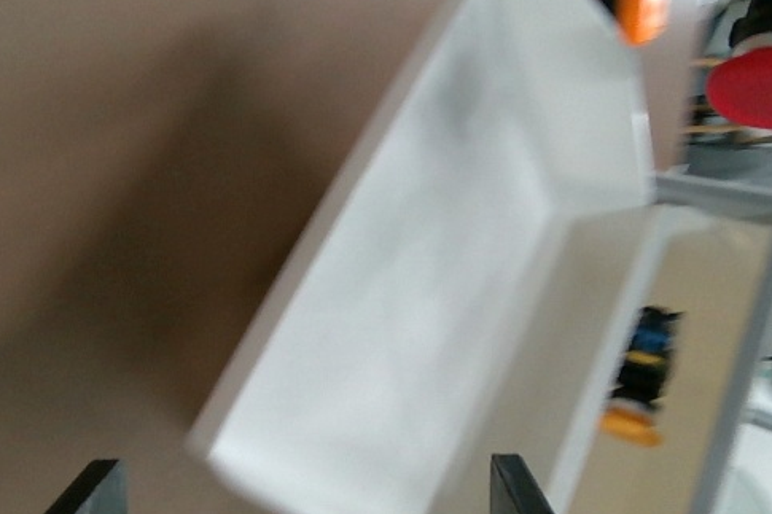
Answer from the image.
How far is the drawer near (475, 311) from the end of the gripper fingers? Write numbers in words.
two hundred thirty-seven millimetres

